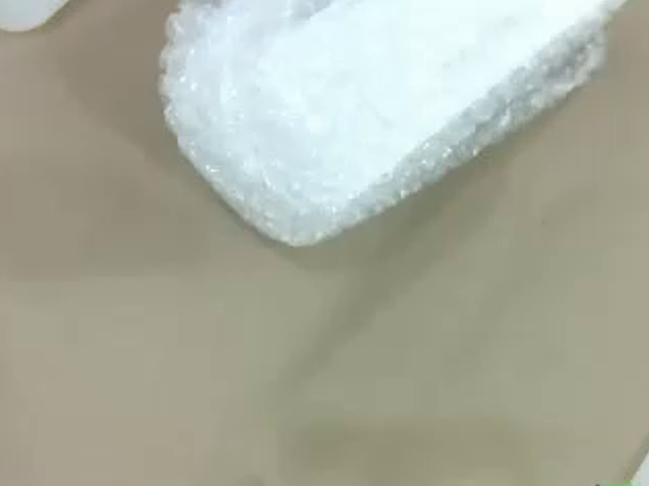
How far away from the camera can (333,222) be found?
20.5cm

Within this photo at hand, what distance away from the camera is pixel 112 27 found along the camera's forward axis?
0.282 metres

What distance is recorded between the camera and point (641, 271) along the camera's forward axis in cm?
27.9

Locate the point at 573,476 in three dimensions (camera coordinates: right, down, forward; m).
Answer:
(0.092, 0.086, 0.259)

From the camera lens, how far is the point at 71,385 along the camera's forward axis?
0.253m

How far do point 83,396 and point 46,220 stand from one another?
0.214 feet

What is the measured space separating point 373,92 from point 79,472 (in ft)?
0.534

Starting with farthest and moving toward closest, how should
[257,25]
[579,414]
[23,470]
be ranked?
[579,414] → [23,470] → [257,25]

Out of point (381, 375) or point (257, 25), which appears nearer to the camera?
point (257, 25)

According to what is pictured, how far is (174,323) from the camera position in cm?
26.1

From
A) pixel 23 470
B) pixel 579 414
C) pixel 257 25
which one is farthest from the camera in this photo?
pixel 579 414

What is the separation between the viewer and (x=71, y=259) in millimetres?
262

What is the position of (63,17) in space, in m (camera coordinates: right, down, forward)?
(-0.105, -0.091, 0.282)

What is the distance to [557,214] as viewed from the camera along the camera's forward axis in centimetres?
28.1

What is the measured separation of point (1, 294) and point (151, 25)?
0.386 feet

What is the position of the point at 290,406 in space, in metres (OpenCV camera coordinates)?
(-0.012, 0.057, 0.258)

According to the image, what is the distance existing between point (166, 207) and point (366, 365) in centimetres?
9.1

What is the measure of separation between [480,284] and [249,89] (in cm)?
12.3

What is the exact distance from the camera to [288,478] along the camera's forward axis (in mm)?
252

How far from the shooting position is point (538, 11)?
0.689ft

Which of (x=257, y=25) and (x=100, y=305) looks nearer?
(x=257, y=25)

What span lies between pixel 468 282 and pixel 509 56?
0.308 ft

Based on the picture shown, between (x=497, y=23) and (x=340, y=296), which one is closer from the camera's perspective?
(x=497, y=23)
